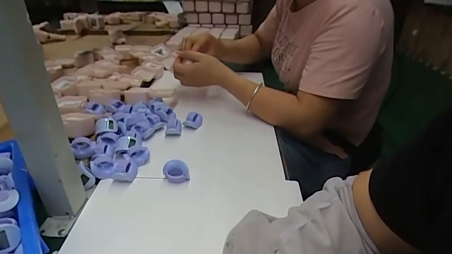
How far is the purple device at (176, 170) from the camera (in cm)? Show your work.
Endpoints: (162, 171), (189, 171)
Actual size ≈ 4.1 cm
Size in pixels = 189 - 162 = 27 px
Focal length ≈ 300 px
Depth = focal length · actual size / size in pixels = 300 · 4.1 / 27 = 45.6 cm
